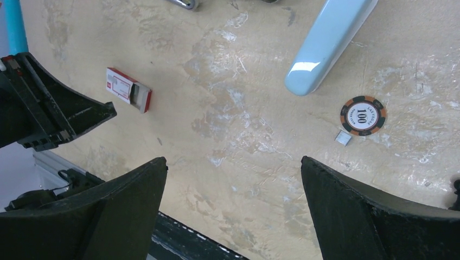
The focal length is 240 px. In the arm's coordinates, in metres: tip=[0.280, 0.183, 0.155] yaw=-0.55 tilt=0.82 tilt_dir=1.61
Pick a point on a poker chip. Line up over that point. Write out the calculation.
Poker chip: at (363, 115)
Going straight down, the gripper lands at: (297, 138)
Gap right in the image ≈ 0.066 m
Gap up in the image ≈ 0.031 m
Image right, in the arm's axes = (cos(yaw), sin(yaw)) = (cos(-0.55), sin(-0.55)) = (0.853, -0.523)
Image up, in the arm's axes = (-sin(yaw), cos(yaw)) = (0.523, 0.853)
Move = gap right × image right + gap up × image up = 0.066 × (0.853, -0.523) + 0.031 × (0.523, 0.853) = (0.073, -0.008) m
New position = tip + move = (0.280, 0.183) + (0.073, -0.008) = (0.353, 0.175) m
Length of the move = √(0.073² + (-0.008)²) = 0.073 m
Lined up already (within 0.02 m)? 0.073 ≥ 0.02, so no
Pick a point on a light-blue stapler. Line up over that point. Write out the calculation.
Light-blue stapler: at (325, 40)
Going straight down, the gripper lands at: (297, 138)
Gap right in the image ≈ 0.035 m
Gap up in the image ≈ 0.093 m
Image right, in the arm's axes = (cos(yaw), sin(yaw)) = (cos(-0.55), sin(-0.55)) = (0.853, -0.523)
Image up, in the arm's axes = (-sin(yaw), cos(yaw)) = (0.523, 0.853)
Move = gap right × image right + gap up × image up = 0.035 × (0.853, -0.523) + 0.093 × (0.523, 0.853) = (0.078, 0.061) m
New position = tip + move = (0.280, 0.183) + (0.078, 0.061) = (0.358, 0.244) m
Length of the move = √(0.078² + 0.061²) = 0.099 m
Lined up already (within 0.02 m)? 0.099 ≥ 0.02, so no
